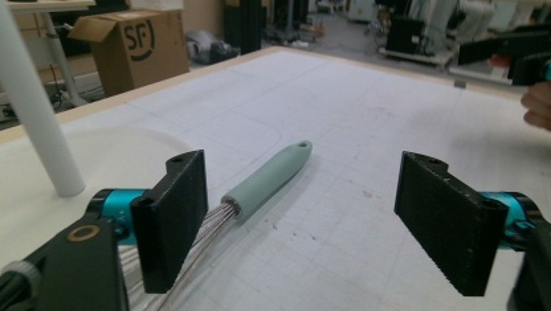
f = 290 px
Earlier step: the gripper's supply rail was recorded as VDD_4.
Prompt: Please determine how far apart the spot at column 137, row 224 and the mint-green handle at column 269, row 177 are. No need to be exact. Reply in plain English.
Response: Roughly 17 cm.

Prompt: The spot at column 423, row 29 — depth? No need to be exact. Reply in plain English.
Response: About 291 cm.

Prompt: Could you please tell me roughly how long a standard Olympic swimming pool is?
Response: 50 metres

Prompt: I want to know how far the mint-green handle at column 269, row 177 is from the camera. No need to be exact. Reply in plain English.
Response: Depth: 23 cm.

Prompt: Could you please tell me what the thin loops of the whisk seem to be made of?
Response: Metal wire

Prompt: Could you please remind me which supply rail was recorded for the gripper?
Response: VDD_4

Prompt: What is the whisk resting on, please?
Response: A white tabletop

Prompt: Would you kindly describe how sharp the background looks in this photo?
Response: The background looks soft and somewhat blurry.

